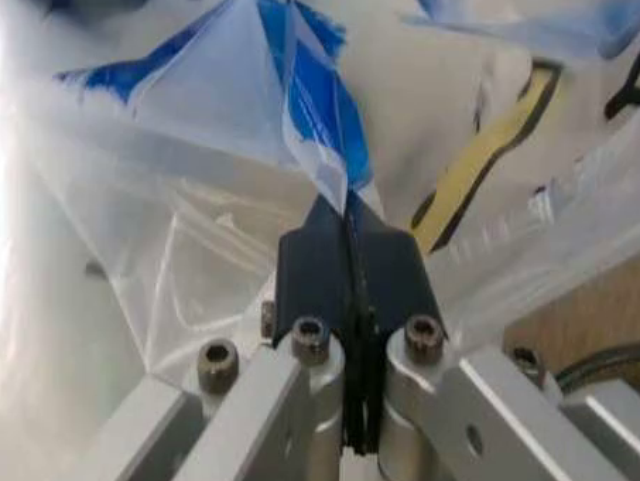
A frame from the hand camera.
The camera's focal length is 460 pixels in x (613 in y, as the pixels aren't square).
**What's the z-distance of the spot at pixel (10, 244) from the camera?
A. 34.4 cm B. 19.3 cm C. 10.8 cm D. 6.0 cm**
B

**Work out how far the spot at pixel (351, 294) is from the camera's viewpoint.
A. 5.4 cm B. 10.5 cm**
B

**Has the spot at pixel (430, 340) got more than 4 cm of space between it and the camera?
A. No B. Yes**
B

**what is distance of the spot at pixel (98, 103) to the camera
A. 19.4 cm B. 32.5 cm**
A

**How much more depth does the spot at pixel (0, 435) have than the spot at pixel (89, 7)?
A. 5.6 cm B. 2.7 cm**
A

